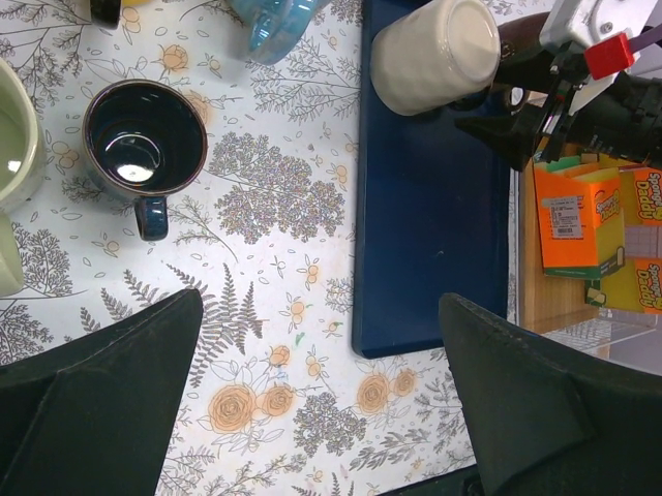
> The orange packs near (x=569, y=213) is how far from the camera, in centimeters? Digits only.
47.6
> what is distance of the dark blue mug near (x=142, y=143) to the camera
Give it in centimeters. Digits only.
28.2
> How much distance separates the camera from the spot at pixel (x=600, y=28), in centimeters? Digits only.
22.7
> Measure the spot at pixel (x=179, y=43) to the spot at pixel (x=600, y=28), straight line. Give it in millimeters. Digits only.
276
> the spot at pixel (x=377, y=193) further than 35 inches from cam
No.
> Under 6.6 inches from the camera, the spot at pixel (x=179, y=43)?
No.
